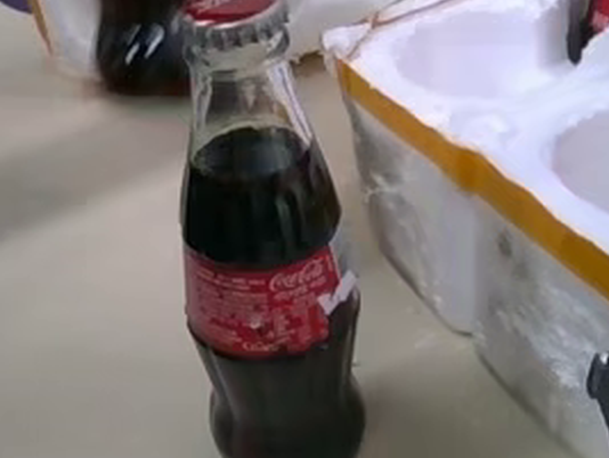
What depth would a depth sensor at the camera report for the point at (569,406)?
(1) 64.3 centimetres (2) 31.6 centimetres
(2) 31.6 centimetres
What depth would a depth sensor at the camera report for the point at (475,256)?
(1) 33.0 centimetres (2) 51.0 centimetres
(1) 33.0 centimetres
What depth would a depth sensor at the camera report for the point at (516,105)?
(1) 62.0 centimetres (2) 32.8 centimetres (3) 17.3 centimetres (4) 9.2 centimetres
(2) 32.8 centimetres
What depth would a depth sensor at the camera report for the point at (521,160)?
(1) 29.9 centimetres (2) 16.8 centimetres (3) 53.2 centimetres
(1) 29.9 centimetres
What depth would a depth sensor at the camera report for the point at (329,374)?
(1) 17.4 centimetres (2) 86.0 centimetres (3) 29.6 centimetres (4) 50.5 centimetres
(3) 29.6 centimetres
What depth would a depth sensor at the camera report for the point at (306,151)?
(1) 52.2 centimetres (2) 26.4 centimetres (3) 37.1 centimetres (4) 73.4 centimetres
(2) 26.4 centimetres
